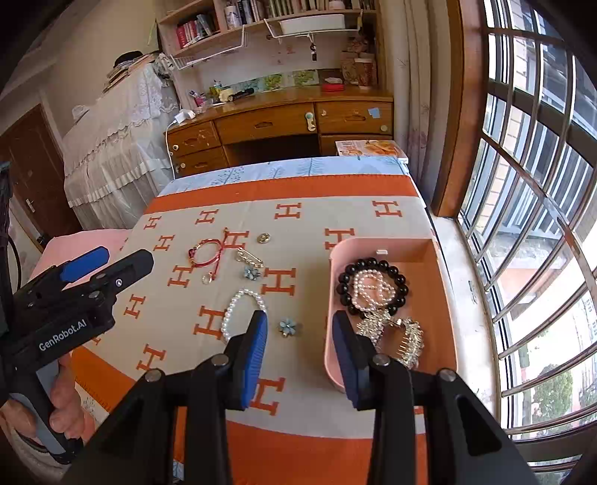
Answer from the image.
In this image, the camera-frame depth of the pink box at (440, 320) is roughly 0.21m.
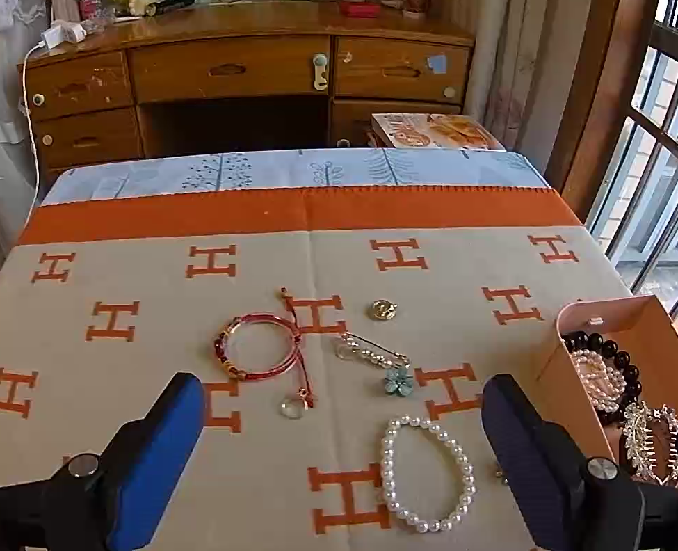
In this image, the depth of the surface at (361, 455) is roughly 0.26m.
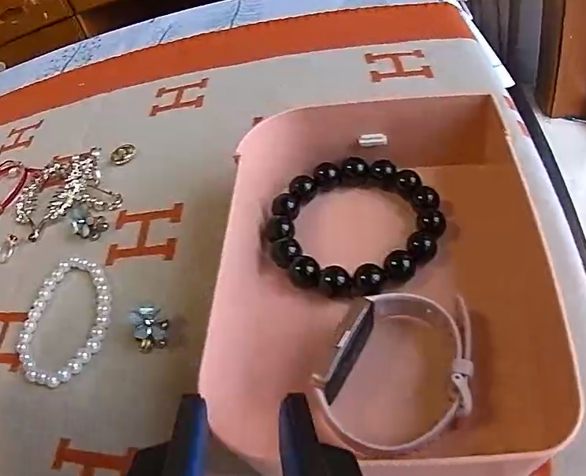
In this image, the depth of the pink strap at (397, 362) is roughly 0.19m.
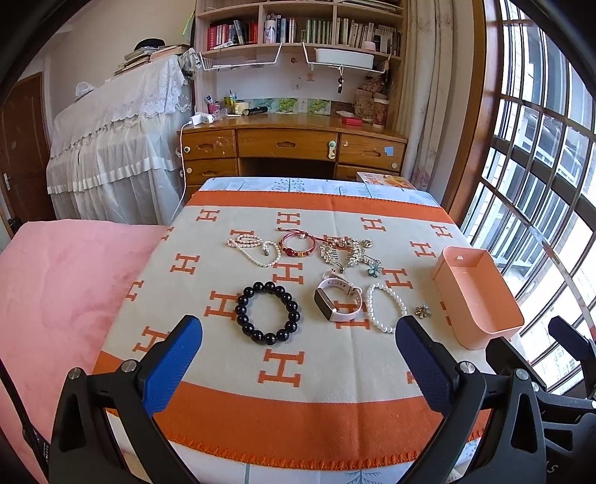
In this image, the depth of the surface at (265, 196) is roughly 0.53m.
